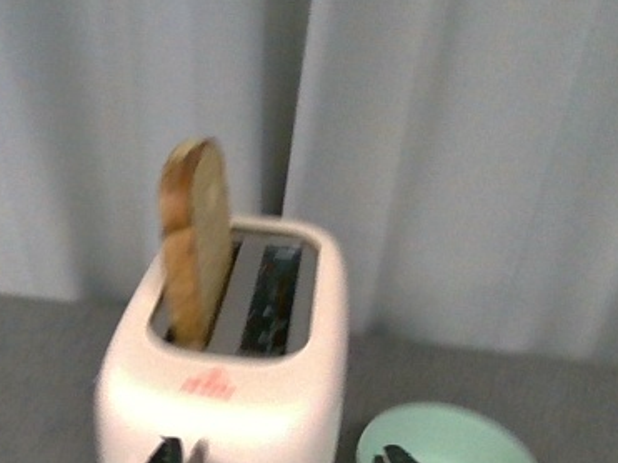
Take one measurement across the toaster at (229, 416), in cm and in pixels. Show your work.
Real size ≈ 12.2 cm
Edge pixels: (96, 402), (338, 428)
Apparent size = sqrt((338 - 96)^2 + (428 - 402)^2) = 243 px
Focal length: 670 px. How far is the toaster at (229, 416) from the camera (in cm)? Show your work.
Depth = focal length * real size / apparent size = 670 * 12.2 / 243 = 33.6 cm
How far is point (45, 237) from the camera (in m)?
0.645
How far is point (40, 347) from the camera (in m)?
0.626
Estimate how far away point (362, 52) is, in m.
0.500
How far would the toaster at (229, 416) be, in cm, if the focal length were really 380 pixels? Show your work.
Depth = focal length * real size / apparent size = 380 * 12.2 / 243 = 19.1 cm
